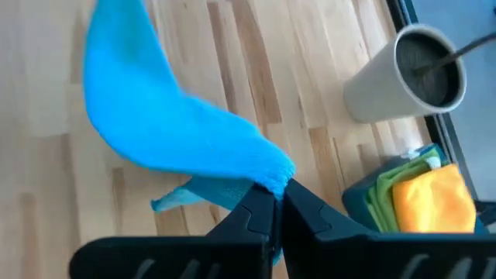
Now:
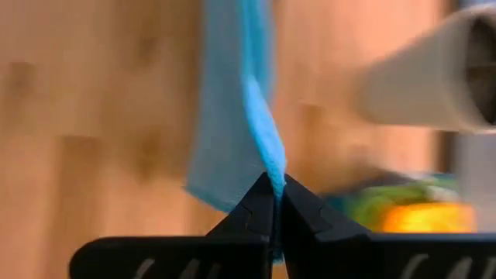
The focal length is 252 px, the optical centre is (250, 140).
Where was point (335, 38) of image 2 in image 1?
[316, 71]
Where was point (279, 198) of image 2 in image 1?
on the gripper
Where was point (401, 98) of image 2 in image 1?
[381, 102]
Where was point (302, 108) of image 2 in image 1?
[311, 132]
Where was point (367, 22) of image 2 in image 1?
[336, 51]
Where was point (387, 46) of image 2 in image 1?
[357, 62]
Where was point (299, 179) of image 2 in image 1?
[327, 185]
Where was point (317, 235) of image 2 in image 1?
on the gripper
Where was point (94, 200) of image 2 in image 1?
hidden
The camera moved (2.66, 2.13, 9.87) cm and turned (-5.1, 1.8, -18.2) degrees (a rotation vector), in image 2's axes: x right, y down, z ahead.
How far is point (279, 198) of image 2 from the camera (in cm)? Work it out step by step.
Same point in image 1: it moves with the camera, so can't triangulate
Estimated depth ≈ 8.6 cm
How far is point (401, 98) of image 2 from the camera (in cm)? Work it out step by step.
Same point in image 1: (381, 102)
Lens distortion: small
With the camera's turn undone = (381, 102) rotated by (5.1, -1.8, 18.2) degrees = (381, 122)
Shift in y = 122 - 98 = 24 px
Pixels from centre = 122 - 140 = -18 px
Depth = (focal length · move down - pixels from centre · move ahead) / shift = (252 · 2.13 - (-18) · 9.87) / 24 = (536.76 - (-177.66)) / 24 = 714.42 / 24 = 29.8 cm
